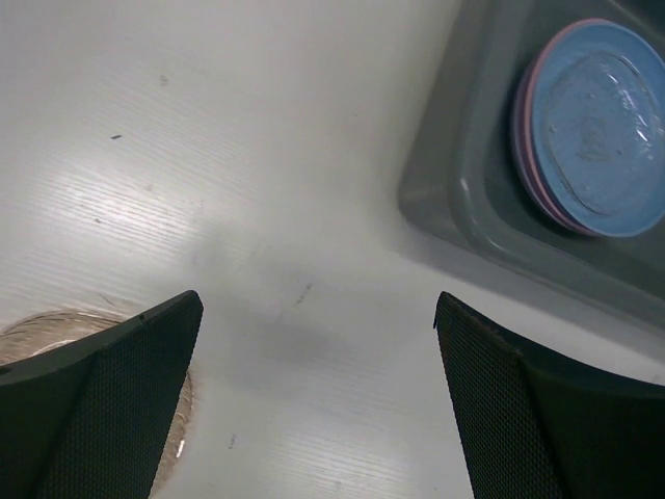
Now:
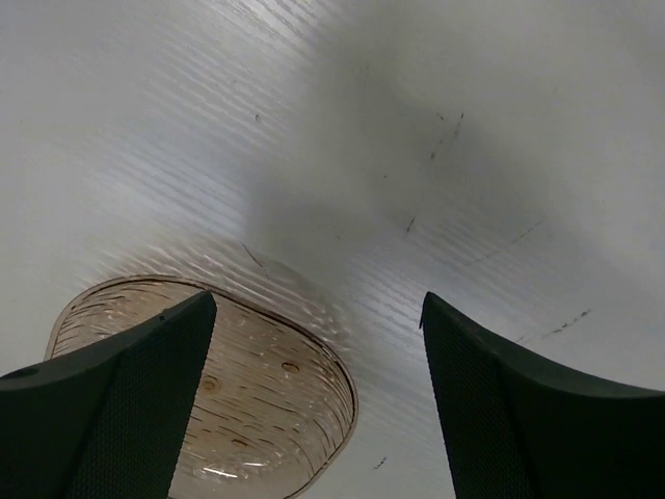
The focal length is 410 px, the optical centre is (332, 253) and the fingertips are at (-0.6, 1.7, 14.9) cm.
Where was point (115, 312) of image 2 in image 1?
[22, 344]
